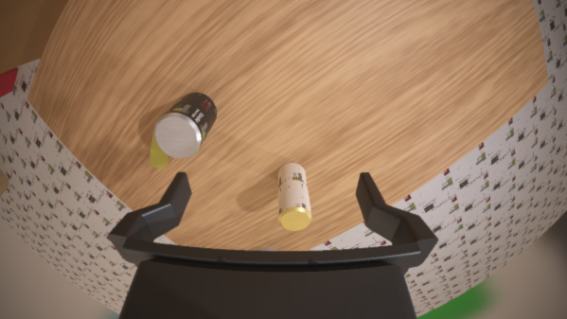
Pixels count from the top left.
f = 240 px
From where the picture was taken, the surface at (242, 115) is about 42.2cm away.
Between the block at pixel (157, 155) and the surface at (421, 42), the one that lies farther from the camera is the block at pixel (157, 155).
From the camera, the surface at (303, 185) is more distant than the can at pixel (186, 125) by 10.8cm.
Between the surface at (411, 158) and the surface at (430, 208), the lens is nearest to the surface at (411, 158).
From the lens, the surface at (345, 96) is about 40.6cm away.
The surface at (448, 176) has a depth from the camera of 155.8cm.
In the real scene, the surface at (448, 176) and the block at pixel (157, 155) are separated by 187.1cm, point to point.
